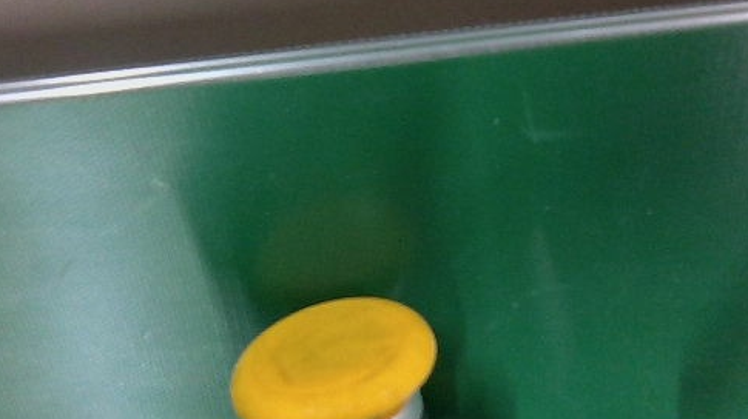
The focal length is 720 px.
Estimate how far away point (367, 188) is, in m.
0.137
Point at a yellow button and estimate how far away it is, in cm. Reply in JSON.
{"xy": [335, 368], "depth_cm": 13.0}
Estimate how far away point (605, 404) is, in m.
0.160
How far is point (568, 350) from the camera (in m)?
0.154
